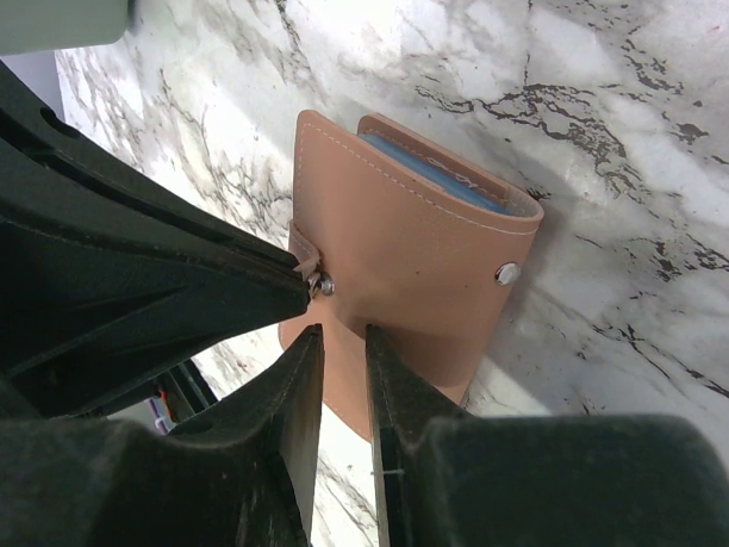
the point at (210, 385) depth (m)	0.372
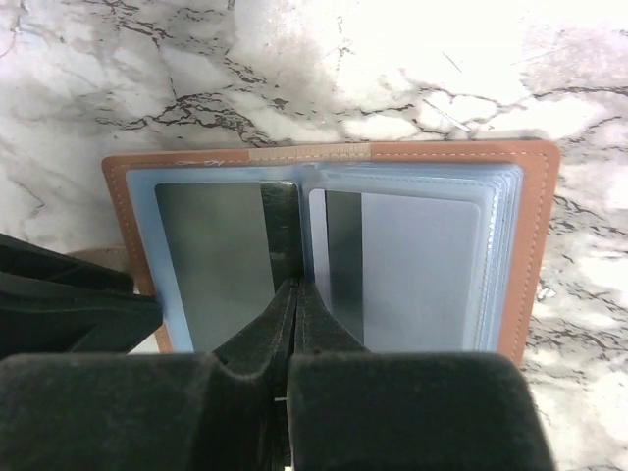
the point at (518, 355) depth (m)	0.150
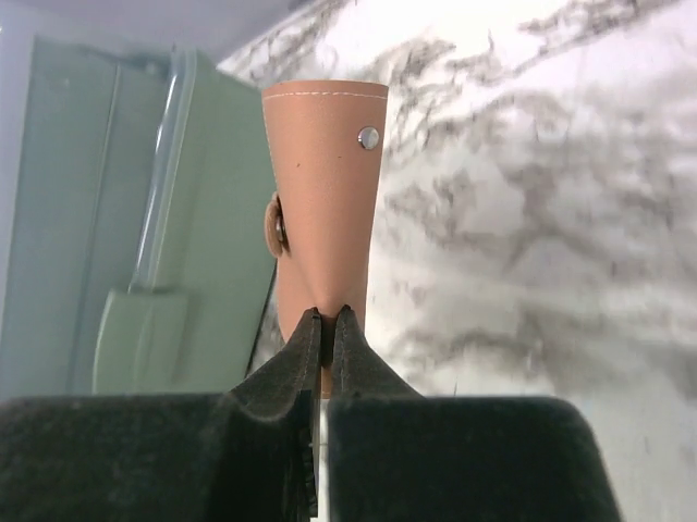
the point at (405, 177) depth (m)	0.272
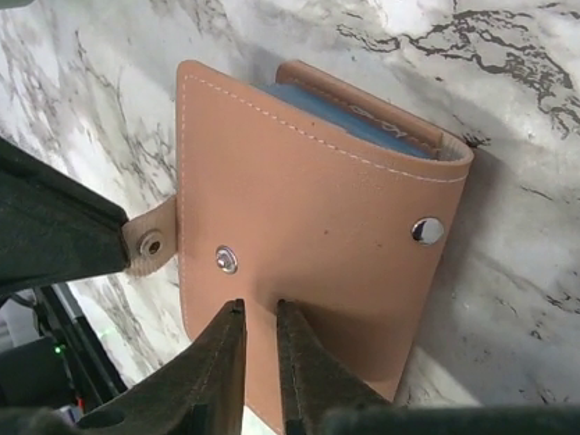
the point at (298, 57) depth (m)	0.158
